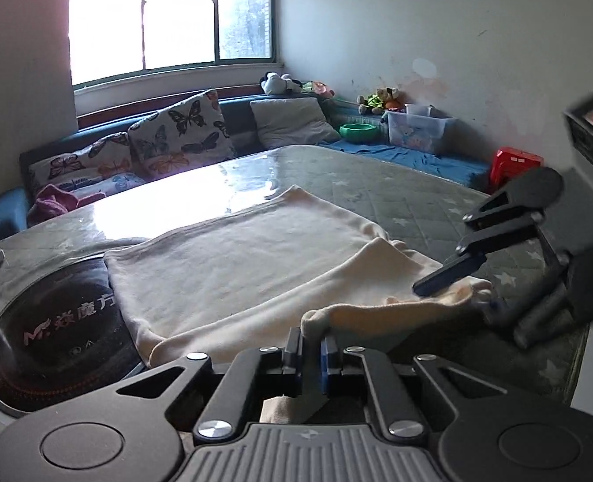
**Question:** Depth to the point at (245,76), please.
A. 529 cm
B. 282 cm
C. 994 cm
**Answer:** B

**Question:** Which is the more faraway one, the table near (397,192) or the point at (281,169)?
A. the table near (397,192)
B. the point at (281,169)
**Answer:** B

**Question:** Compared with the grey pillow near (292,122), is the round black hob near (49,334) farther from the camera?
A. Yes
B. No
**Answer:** B

